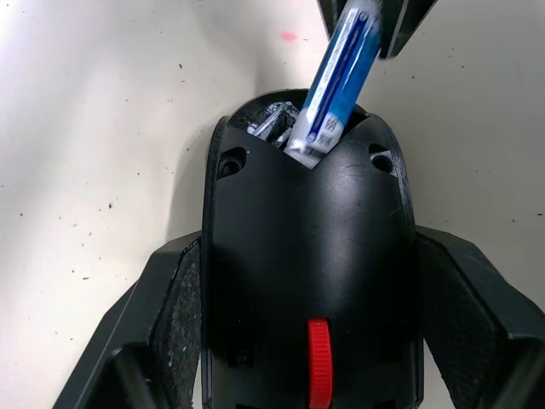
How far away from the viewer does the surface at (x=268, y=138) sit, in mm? 93 mm.
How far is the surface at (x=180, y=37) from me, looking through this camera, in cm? Roughly 13.8 cm.
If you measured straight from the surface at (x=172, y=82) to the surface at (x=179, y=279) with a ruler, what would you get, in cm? Straight line: 9.1 cm.
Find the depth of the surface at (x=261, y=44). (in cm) The camera is 13.5 cm from the surface at (x=261, y=44).
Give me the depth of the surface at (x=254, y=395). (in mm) I'd estimate 73 mm.
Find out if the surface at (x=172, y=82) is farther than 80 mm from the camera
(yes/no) Yes
